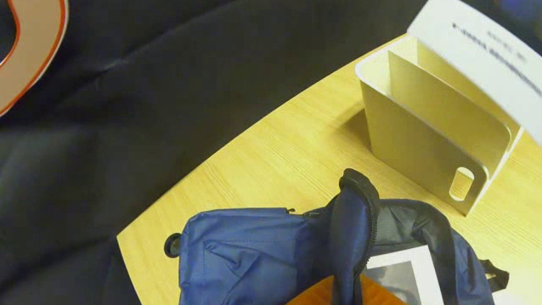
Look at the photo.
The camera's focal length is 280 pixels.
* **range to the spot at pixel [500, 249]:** 10.6 inches
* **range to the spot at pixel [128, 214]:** 21.0 inches
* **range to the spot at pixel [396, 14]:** 24.6 inches
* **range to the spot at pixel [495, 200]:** 12.6 inches
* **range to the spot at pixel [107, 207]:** 18.6 inches
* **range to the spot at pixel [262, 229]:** 13.5 inches
